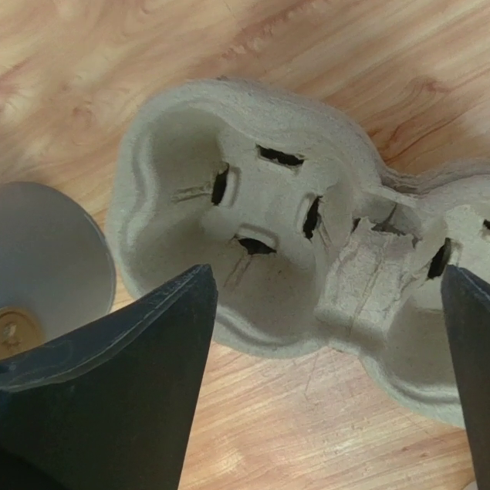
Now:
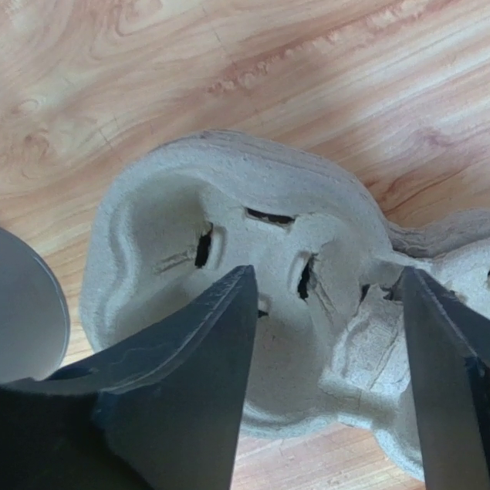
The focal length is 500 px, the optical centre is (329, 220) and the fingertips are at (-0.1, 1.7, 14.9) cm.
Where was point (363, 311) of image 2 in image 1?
[353, 241]
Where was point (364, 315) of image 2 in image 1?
[353, 245]
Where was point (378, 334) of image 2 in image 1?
[364, 262]
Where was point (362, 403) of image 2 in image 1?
[352, 332]
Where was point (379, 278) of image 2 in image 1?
[370, 213]
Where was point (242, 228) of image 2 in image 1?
[255, 169]
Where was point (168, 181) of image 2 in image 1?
[185, 116]
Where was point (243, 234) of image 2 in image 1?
[256, 174]
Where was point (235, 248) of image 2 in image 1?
[248, 188]
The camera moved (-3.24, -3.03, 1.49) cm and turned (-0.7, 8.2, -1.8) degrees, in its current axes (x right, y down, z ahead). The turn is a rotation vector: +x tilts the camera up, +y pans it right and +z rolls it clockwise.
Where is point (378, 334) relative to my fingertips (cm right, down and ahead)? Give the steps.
Same point in image 1: (364, 262)
Lens distortion: small
Corrected for the turn = (364, 262) rotated by (0.7, -8.2, 1.8) degrees = (291, 256)
Parallax in x = 291 - 378 = -87 px
Pixels from centre = 291 - 329 = -38 px
Depth = (focal length × move right - pixels from centre × move ahead) / parallax = (500 × (-3.24) - (-38) × 1.49) / (-87) = (-1620 - (-56.62)) / (-87) = -1563.38 / (-87) = 18.0 cm
Right of the camera = (x - centre x) × depth / focal length = (378 - 329) × 18.0 / 500 = 1.8 cm
Down from the camera = (y - centre y) × depth / focal length = (334 - 220) × 18.0 / 500 = 4.1 cm
From the fingertips = (right, down, depth) - fingertips = (1.8, 4.1, 18.0) - (-0.1, 1.7, 14.9) = (1.9, 2.4, 3.1) cm
Between the fingers? no
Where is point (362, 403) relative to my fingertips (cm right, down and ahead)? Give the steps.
Same point in image 1: (352, 332)
Lens distortion: small
Corrected for the turn = (352, 332) rotated by (0.7, -8.2, 1.8) degrees = (277, 326)
Parallax in x = 277 - 362 = -85 px
Pixels from centre = 277 - 329 = -52 px
Depth = (focal length × move right - pixels from centre × move ahead) / parallax = (500 × (-3.24) - (-52) × 1.49) / (-85) = (-1620 - (-77.48)) / (-85) = -1542.52 / (-85) = 18.1 cm
Right of the camera = (x - centre x) × depth / focal length = (362 - 329) × 18.1 / 500 = 1.2 cm
Down from the camera = (y - centre y) × depth / focal length = (403 - 220) × 18.1 / 500 = 6.6 cm
From the fingertips = (right, down, depth) - fingertips = (1.2, 6.6, 18.1) - (-0.1, 1.7, 14.9) = (1.3, 4.9, 3.2) cm
Between the fingers? no
